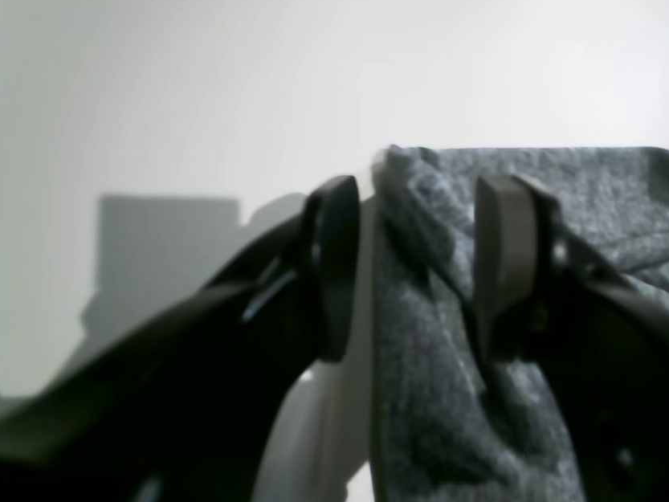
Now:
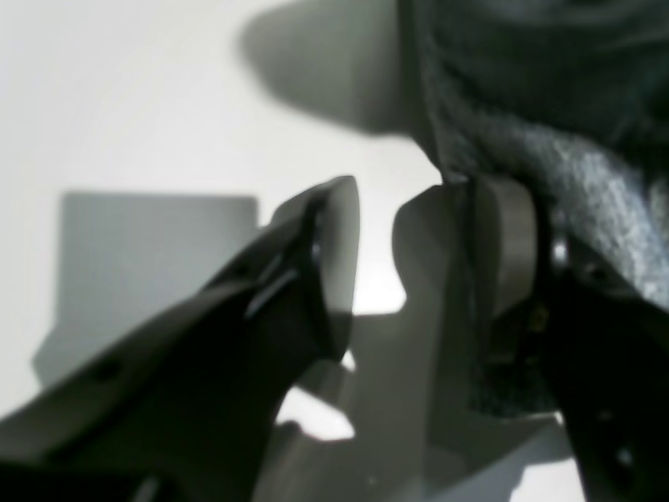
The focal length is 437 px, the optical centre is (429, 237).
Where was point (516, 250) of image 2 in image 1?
moved
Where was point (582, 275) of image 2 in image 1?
on the gripper
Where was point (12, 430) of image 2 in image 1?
on the gripper
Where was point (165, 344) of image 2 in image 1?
on the gripper
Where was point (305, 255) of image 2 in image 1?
on the gripper
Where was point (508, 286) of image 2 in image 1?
on the gripper
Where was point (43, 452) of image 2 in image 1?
on the gripper
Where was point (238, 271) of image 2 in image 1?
on the gripper
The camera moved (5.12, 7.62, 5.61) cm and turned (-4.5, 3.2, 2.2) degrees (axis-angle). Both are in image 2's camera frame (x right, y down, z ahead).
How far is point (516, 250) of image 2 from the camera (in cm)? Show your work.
In image 1: it moved, so can't triangulate
Depth by eye ~ 8.6 cm
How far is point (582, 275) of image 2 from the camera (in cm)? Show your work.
In image 1: it moves with the camera, so can't triangulate
Depth by eye ~ 8.2 cm
